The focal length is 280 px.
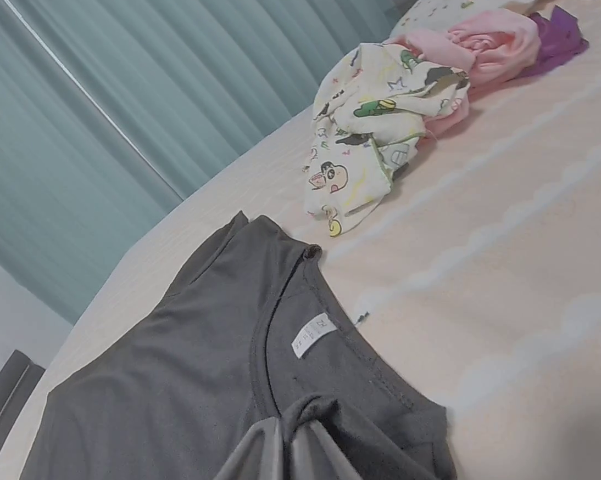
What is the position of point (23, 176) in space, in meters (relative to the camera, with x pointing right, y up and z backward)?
(-1.784, 0.477, -1.359)

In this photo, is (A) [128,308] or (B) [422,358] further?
(A) [128,308]

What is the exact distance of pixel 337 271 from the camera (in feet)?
0.72

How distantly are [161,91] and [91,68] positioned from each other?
428 millimetres

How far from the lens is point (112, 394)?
0.869ft

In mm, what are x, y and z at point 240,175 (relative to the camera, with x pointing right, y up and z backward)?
(-176, 193, -832)

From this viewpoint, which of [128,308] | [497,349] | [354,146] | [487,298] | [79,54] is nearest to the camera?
[497,349]

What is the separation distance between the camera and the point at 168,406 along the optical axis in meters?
0.20

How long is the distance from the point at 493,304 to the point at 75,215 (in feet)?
7.21

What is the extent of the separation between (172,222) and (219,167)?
0.67m

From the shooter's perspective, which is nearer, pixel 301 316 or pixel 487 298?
pixel 487 298

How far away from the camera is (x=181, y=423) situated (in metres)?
0.17

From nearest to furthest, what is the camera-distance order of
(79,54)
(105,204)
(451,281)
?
(451,281), (79,54), (105,204)

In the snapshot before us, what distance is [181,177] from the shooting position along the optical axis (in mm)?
1573

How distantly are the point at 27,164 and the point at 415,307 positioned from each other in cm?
221.6

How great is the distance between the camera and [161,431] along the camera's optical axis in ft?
0.59

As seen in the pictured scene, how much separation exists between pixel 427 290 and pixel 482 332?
4.3cm

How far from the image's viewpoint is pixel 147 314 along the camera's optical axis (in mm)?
405

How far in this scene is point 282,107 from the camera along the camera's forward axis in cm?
148.7

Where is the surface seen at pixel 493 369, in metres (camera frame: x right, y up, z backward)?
(0.086, -0.054, -0.105)

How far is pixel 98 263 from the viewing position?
1.81m

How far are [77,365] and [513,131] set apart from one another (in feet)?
2.63
